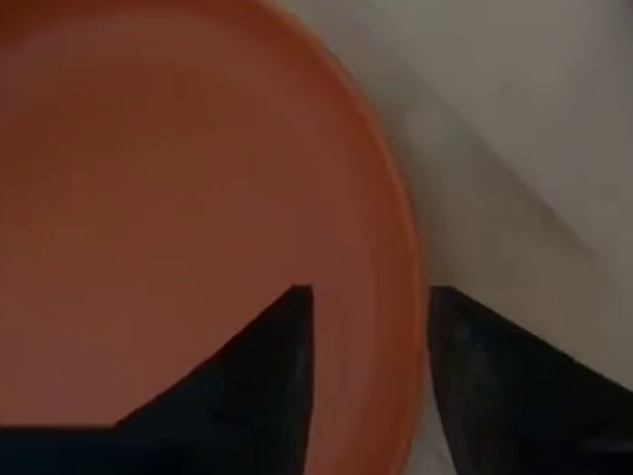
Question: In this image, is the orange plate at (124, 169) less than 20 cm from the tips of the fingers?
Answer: yes

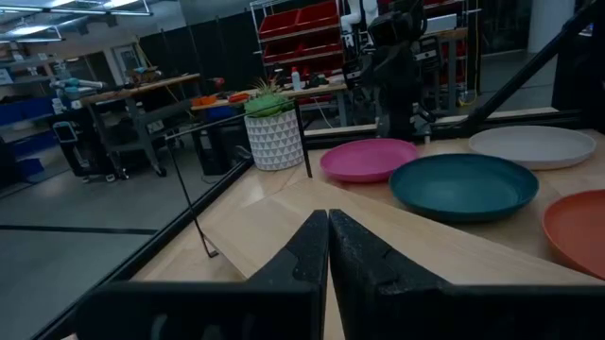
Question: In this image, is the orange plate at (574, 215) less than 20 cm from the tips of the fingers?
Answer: no

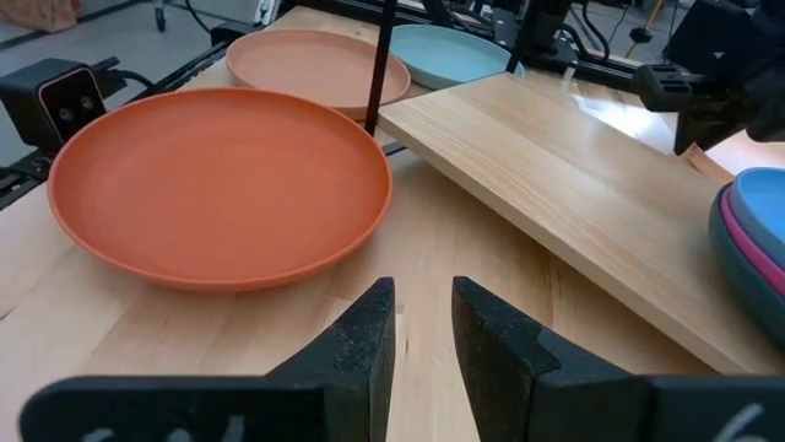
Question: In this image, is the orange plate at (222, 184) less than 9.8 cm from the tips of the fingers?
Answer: no

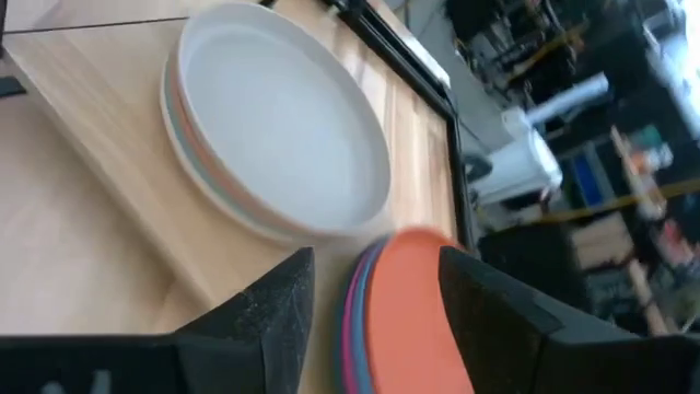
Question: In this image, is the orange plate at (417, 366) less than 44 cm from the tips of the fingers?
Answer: yes

